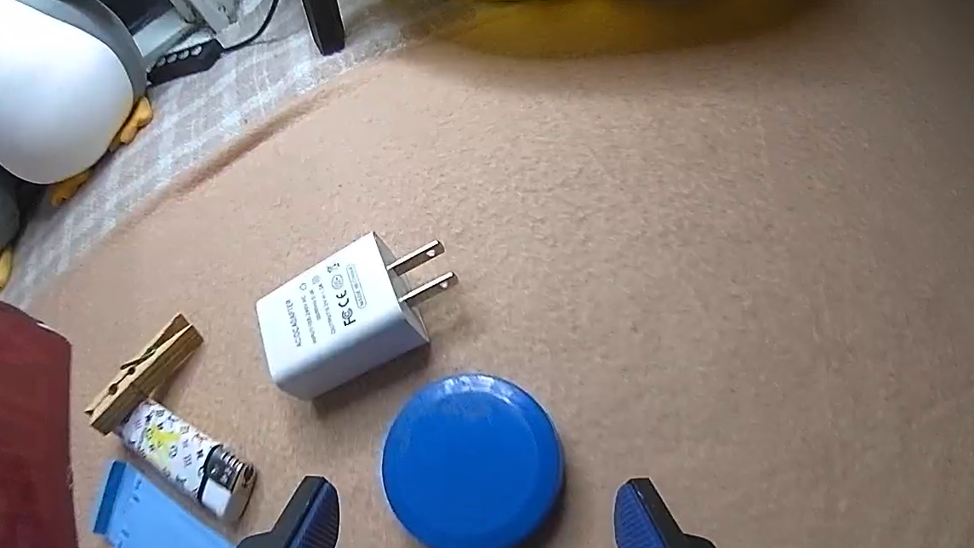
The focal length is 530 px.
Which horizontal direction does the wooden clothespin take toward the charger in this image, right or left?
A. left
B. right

B

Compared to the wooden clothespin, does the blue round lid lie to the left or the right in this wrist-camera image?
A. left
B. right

B

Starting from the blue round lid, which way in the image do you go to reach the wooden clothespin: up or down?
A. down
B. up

B

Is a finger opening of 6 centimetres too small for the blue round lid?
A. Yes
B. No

B

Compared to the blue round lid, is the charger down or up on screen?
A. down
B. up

B

